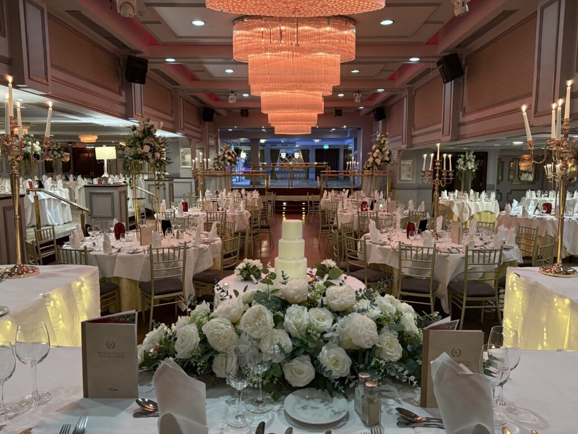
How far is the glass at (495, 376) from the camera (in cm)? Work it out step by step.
Endpoints: (495, 346), (495, 425)
Physical size: about 19.5 cm
Size in pixels = 425 - 346 = 79 px
Focal length: about 430 px
Depth = focal length * physical size / size in pixels = 430 * 19.5 / 79 = 106.1 cm
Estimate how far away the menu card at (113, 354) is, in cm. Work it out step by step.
Endpoints: (113, 313), (114, 398)
Physical size: about 24.2 cm
Size in pixels = sqrt((114 - 113)^2 + (398 - 313)^2) = 85 px
Depth = focal length * physical size / size in pixels = 430 * 24.2 / 85 = 122.4 cm
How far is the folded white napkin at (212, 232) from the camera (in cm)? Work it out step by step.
Endpoints: (213, 222), (213, 240)
Physical size: about 22.5 cm
Size in pixels = 240 - 222 = 18 px
Depth = focal length * physical size / size in pixels = 430 * 22.5 / 18 = 537.5 cm
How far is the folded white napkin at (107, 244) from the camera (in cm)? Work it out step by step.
Endpoints: (107, 233), (106, 253)
Physical size: about 22.0 cm
Size in pixels = sqrt((107 - 106)^2 + (253 - 233)^2) = 20 px
Depth = focal length * physical size / size in pixels = 430 * 22.0 / 20 = 473.0 cm
